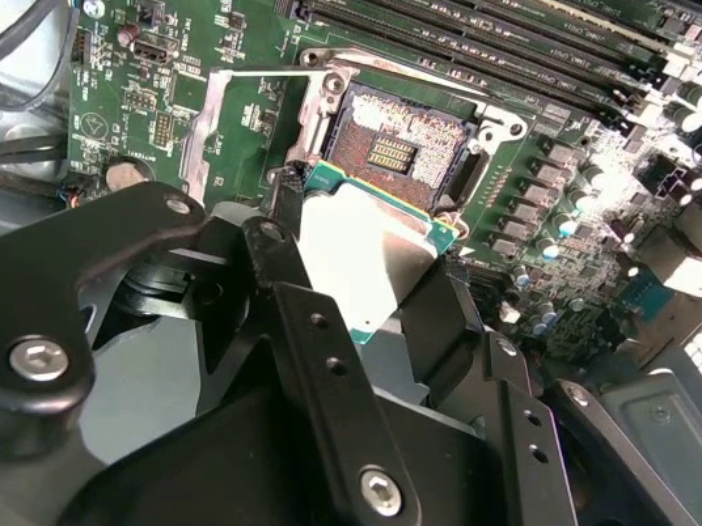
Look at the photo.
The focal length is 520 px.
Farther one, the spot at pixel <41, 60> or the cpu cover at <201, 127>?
spot at pixel <41, 60>
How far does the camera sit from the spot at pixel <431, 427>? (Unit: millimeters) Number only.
87
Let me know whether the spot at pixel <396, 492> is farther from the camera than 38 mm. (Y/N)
Y
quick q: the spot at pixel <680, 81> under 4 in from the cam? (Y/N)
N
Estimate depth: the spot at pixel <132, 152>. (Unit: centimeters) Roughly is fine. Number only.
24
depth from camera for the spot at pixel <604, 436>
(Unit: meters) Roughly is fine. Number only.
0.10
